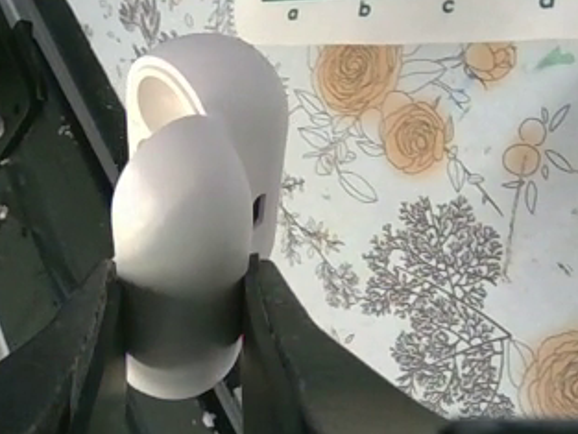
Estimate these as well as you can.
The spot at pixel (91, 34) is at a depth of 17.5 inches.
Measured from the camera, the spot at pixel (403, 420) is 3.1 inches away.
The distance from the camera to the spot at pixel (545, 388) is 10.8 inches.
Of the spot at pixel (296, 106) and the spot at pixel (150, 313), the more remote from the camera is the spot at pixel (296, 106).
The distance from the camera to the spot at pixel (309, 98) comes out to 13.5 inches.
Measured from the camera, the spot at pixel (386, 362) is 12.2 inches away.
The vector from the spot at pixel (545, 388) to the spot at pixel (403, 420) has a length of 8.3 inches.
